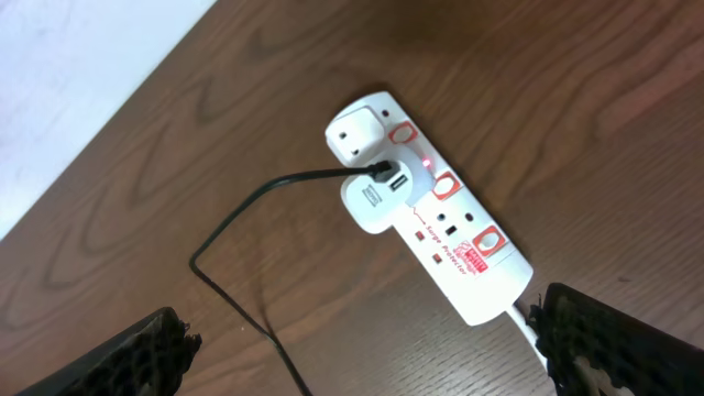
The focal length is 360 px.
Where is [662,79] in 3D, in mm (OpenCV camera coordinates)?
(230, -85, 259)

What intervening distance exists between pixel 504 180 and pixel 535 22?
0.132 m

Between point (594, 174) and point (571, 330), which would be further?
point (594, 174)

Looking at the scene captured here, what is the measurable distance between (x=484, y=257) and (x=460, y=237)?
0.077 ft

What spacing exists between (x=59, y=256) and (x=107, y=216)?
0.102 meters

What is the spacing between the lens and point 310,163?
0.349 meters

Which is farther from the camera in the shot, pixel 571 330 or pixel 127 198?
pixel 127 198

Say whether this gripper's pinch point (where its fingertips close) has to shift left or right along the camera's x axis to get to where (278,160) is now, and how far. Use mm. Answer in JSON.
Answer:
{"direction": "left", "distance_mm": 70}

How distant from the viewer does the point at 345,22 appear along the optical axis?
34.1 centimetres

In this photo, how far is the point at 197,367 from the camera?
389 millimetres

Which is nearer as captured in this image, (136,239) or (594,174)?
(594,174)

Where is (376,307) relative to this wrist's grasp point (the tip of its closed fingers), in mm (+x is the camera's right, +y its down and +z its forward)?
(26, 66, 230)

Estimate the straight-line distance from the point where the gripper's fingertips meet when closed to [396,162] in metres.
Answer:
0.181

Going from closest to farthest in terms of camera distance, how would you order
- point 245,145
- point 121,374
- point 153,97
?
point 121,374
point 245,145
point 153,97

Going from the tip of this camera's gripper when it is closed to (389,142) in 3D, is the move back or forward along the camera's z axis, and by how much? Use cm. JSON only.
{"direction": "forward", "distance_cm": 20.0}

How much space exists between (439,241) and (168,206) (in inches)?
11.99

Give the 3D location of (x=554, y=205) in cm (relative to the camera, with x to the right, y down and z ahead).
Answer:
(16.3, 0.7, 28.1)

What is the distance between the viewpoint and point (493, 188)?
0.296 metres

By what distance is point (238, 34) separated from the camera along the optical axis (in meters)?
0.381

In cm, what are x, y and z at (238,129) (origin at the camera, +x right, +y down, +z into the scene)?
(-11.7, -7.1, 37.8)

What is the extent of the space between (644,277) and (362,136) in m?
0.236

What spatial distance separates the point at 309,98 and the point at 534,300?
268mm

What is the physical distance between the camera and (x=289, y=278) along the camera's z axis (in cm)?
35.5

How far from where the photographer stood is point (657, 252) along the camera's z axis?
0.256 metres

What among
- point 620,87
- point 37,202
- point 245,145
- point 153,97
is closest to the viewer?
point 620,87

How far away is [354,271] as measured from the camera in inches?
13.09

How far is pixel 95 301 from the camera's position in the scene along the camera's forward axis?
1.452ft
